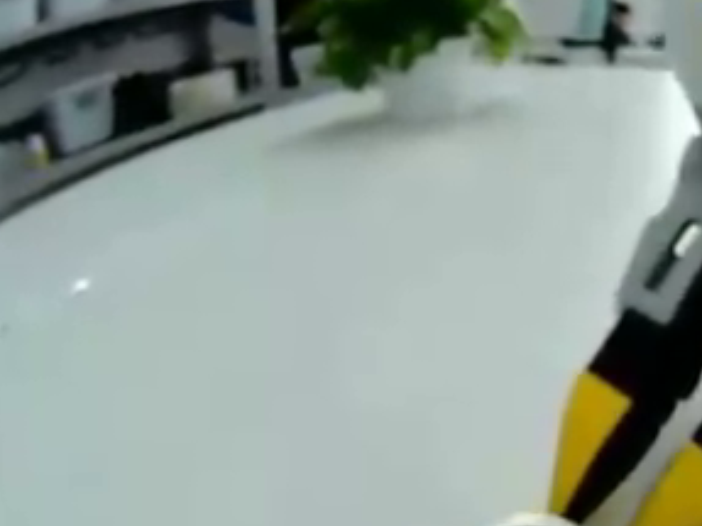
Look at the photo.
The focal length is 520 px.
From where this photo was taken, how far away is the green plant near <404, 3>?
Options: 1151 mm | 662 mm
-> 662 mm
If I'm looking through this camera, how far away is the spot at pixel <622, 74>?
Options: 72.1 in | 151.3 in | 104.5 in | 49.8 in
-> 49.8 in
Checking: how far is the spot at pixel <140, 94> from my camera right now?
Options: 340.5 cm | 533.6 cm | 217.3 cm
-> 217.3 cm
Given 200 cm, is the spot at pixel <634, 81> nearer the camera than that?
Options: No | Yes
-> Yes
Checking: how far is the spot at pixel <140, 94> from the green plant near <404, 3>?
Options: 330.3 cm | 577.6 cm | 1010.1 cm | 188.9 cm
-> 188.9 cm
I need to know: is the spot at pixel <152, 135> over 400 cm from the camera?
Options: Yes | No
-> No
